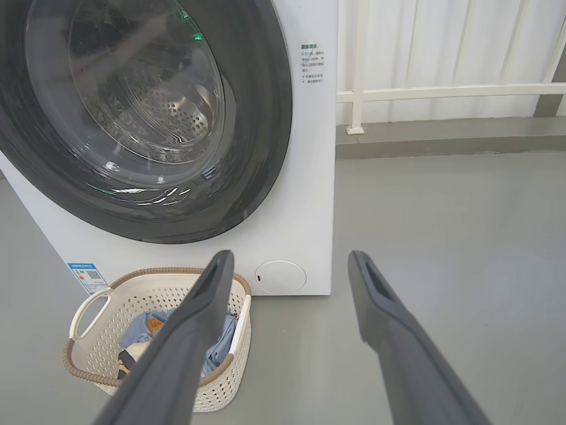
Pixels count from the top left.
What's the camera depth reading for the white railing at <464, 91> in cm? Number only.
115.2
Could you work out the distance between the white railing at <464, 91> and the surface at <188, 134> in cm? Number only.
115.3
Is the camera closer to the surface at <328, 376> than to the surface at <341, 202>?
Yes
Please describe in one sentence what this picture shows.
The picture shows the open jaws of a dark gripper in front of a white front-loading washing machine, with a basket of clothes on the floor beside it and a white railing in the background.
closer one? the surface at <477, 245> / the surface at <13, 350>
surface at <13, 350>
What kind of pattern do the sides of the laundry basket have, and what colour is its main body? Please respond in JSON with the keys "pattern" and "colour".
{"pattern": "small perforated holes", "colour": "cream"}
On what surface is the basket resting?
A smooth grey floor.
